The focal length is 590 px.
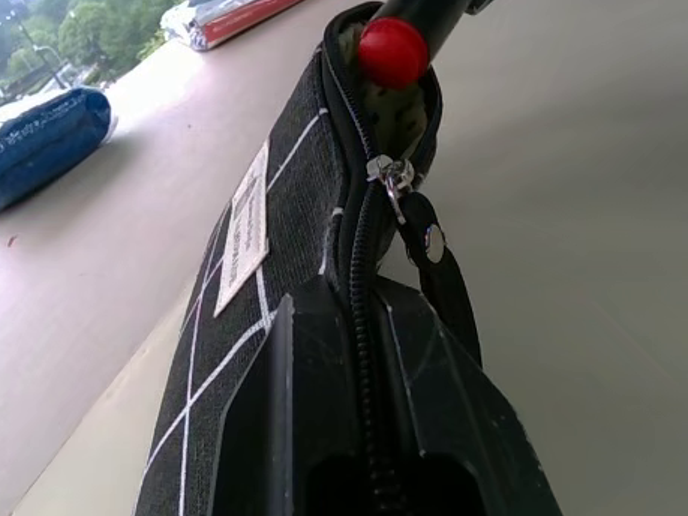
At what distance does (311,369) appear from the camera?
0.223 feet

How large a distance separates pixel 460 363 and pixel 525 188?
0.522ft

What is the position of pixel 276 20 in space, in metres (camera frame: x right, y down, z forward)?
(-0.064, -0.224, 0.559)

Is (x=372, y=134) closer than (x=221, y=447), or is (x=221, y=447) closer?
(x=221, y=447)

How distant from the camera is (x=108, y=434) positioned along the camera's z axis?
0.641 feet

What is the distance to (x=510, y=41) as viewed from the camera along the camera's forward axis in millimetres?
316

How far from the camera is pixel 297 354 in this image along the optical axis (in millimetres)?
70

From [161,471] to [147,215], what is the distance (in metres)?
0.216

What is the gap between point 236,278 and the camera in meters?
0.142

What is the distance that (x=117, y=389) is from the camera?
213mm

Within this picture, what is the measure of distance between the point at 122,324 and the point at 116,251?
0.070 metres

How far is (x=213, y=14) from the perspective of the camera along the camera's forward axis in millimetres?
563

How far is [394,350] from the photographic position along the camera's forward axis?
0.073 meters

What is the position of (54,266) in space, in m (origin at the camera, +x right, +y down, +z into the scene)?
(-0.162, 0.005, 0.320)

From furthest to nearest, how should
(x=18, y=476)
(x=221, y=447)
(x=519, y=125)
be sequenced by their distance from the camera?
(x=519, y=125) > (x=18, y=476) > (x=221, y=447)

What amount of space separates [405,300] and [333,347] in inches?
0.61

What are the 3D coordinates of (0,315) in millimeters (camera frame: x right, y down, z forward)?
(-181, 30, 297)

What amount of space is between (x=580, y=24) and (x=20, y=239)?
35.6 cm

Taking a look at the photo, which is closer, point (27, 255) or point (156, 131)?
point (27, 255)

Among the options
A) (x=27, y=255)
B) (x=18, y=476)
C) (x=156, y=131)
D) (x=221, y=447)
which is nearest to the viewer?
(x=221, y=447)

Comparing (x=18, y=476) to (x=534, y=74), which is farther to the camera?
(x=534, y=74)

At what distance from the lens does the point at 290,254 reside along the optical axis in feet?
0.392
